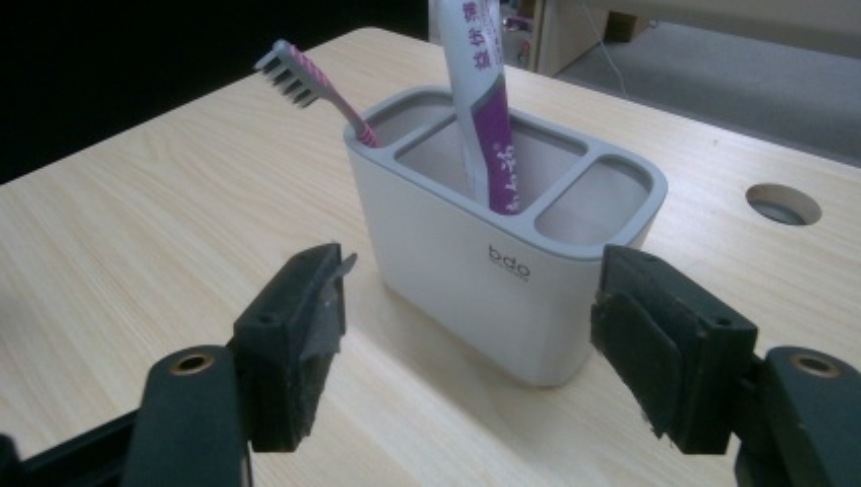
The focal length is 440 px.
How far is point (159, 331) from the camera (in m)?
0.28
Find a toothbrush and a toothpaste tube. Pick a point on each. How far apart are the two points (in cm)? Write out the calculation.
Toothbrush: at (285, 65), depth ≈ 17.6 cm
Toothpaste tube: at (468, 45), depth ≈ 19.4 cm
Difference in the image plane ≈ 7.7 cm
Depth difference = 19.4 - 17.6 = 1.8 cm
Distance = √(difference in the image plane² + depth difference²) = √(7.7² + 1.8²) = 7.9 cm
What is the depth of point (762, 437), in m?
0.06
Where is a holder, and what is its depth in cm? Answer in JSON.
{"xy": [494, 270], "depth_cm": 19.0}
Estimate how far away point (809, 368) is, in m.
0.06
